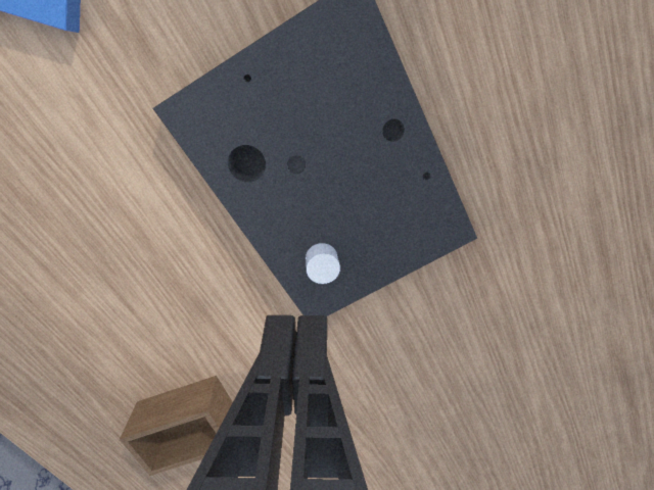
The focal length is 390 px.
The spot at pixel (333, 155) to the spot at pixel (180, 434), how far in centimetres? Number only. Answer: 32.8
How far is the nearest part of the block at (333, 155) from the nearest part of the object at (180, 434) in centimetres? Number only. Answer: 12.0
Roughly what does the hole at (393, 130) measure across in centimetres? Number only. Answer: 1.6
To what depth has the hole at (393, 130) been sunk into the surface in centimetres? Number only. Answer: 1.3
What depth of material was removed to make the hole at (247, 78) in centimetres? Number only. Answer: 0.8
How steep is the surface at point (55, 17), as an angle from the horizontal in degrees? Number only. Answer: 0
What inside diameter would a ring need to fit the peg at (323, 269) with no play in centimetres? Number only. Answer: 2.5
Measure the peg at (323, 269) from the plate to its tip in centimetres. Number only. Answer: 1.9
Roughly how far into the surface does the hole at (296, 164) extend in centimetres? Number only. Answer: 0.4
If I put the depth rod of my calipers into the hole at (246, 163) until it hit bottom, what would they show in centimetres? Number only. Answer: 2.7
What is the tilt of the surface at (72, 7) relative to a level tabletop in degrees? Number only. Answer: 89
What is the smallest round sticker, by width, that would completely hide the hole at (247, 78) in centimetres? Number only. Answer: 0.5
